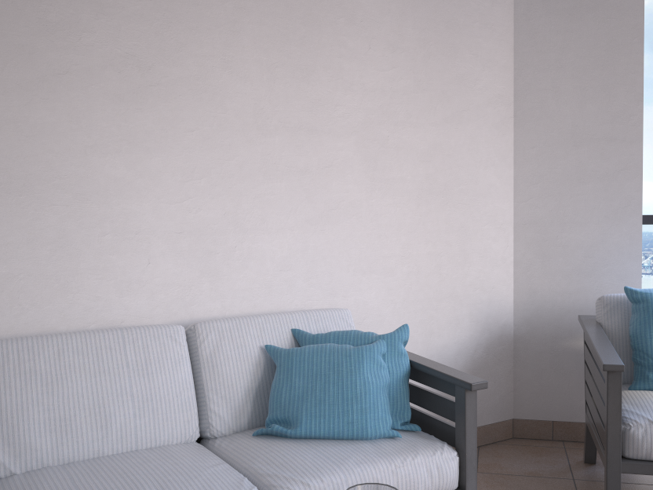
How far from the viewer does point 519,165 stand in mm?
3383

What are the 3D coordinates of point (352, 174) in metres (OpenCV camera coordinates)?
(0.11, -0.29, 2.91)

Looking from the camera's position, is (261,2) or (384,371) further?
(261,2)

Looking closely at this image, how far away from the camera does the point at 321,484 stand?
1.93m

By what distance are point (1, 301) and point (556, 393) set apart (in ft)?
8.23

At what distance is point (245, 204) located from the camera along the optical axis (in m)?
2.66

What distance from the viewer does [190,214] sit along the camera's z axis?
2.55 m

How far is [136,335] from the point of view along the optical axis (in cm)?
226

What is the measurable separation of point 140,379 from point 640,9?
274 centimetres

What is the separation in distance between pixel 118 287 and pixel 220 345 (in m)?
0.41

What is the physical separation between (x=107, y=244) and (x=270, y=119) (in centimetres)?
78

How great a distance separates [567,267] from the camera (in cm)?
335

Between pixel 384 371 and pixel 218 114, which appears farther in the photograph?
pixel 218 114

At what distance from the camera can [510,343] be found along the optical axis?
342 cm

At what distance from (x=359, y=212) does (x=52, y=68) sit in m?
1.29

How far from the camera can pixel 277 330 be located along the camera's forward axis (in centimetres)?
250

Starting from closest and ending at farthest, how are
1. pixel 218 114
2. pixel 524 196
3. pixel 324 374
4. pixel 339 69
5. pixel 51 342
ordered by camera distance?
pixel 51 342 < pixel 324 374 < pixel 218 114 < pixel 339 69 < pixel 524 196

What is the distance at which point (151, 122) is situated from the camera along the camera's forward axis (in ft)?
8.08

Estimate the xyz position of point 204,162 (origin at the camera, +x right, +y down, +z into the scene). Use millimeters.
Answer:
(-449, -302, 2571)

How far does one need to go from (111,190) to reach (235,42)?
73 cm

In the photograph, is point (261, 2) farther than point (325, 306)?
No

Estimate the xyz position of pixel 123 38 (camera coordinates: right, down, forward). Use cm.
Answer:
(-70, -71, 241)

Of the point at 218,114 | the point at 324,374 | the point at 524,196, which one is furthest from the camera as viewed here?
the point at 524,196
